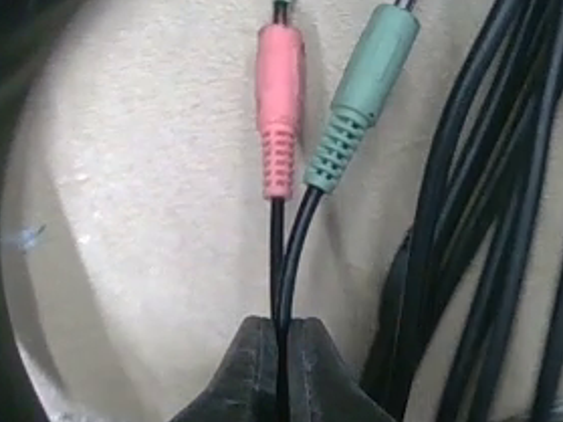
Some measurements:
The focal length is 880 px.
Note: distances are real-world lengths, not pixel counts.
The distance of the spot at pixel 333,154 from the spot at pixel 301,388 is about 5 centimetres.
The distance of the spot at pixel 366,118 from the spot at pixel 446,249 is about 3 centimetres.
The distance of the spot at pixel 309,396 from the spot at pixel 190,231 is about 8 centimetres.
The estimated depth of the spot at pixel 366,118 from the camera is 15 centimetres.
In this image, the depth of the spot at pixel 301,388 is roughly 11 centimetres.
